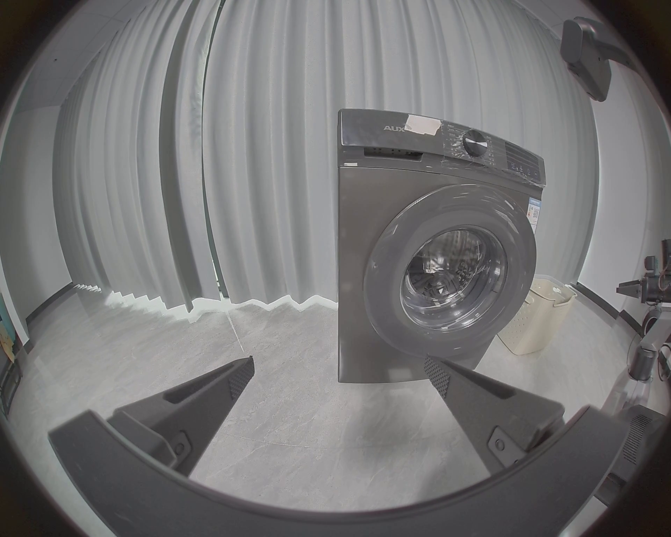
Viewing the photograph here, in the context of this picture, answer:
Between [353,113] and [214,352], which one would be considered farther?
[214,352]

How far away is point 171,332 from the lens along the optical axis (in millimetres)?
809

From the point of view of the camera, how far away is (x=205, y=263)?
96.2 cm

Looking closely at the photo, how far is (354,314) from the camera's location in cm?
47.6

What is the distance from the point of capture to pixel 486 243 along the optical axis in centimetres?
38.1

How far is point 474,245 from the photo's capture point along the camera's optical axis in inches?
17.06

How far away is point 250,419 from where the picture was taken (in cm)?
47.7

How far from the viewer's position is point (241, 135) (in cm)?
71.0

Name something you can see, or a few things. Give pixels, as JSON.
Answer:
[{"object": "washing machine", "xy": [433, 252]}]

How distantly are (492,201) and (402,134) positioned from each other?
23.7 cm

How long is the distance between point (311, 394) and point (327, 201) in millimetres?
850

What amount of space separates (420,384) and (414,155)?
30.19 inches

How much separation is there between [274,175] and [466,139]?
81.9cm

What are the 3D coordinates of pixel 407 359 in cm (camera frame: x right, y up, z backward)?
(24.8, -31.3, -55.2)

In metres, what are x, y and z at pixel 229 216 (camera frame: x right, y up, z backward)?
(-0.586, 0.286, -0.900)

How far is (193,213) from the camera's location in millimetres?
829

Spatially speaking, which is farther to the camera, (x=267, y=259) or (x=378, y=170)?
(x=267, y=259)

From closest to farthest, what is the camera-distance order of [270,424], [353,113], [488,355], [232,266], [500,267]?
[353,113]
[500,267]
[270,424]
[488,355]
[232,266]
